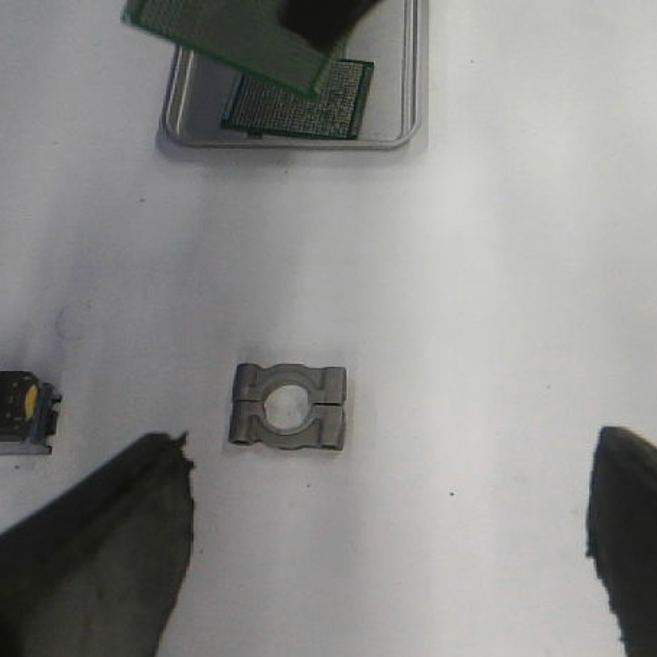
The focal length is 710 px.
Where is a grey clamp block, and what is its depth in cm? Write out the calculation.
Pixel: (322, 429)
Edge pixels: (232, 404), (342, 408)
Size in pixels = √((342 − 232)² + (408 − 404)²) = 110 px
True size ≈ 5.2 cm
Depth = focal length × true size / size in pixels = 710 × 5.2 / 110 = 33.6 cm
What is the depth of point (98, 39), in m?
0.45
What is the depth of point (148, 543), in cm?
9.5
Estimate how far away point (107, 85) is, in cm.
43.0
